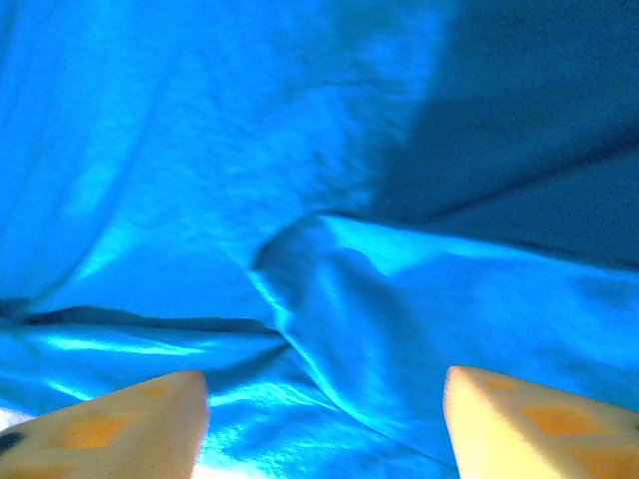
Q1. Length of the straight line joining the surface at x=506, y=36 and the rumpled t-shirt at x=300, y=150? Measure in inches. Digits only.
A1. 3.1

Q2. Compared with the rumpled t-shirt at x=300, y=150, is the surface at x=506, y=36 closer to the camera? (Y/N)
A2. Y.

Q3. The surface at x=353, y=175 closer than the surface at x=396, y=47? (Y/N)
A3. N.

Q4. From the camera's point of view, which is nearer: the surface at x=383, y=83 or the surface at x=5, y=271?
A4. surface at x=383, y=83

Q5. Which one is farther, camera-wise: the surface at x=242, y=14 or the surface at x=103, y=313?
A5. surface at x=103, y=313

